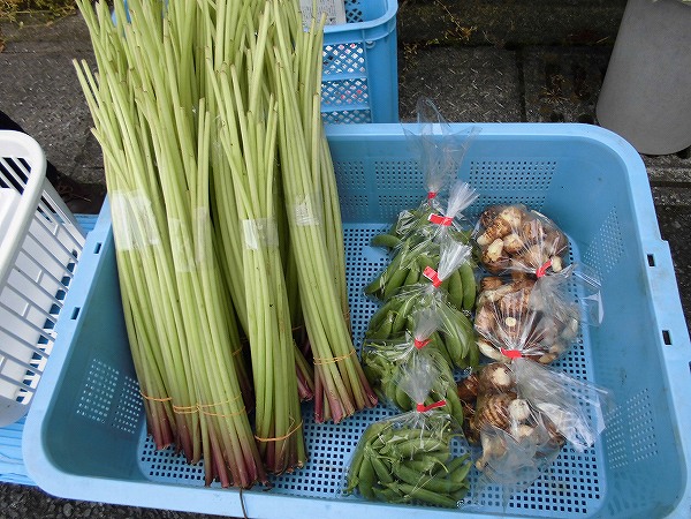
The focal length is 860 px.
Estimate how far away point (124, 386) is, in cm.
105.3
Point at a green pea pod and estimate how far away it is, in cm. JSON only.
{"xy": [424, 495], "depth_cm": 94.9}
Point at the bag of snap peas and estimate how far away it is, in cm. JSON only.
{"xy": [412, 450], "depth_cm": 95.4}
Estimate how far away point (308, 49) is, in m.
0.964
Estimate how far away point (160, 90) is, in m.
0.905
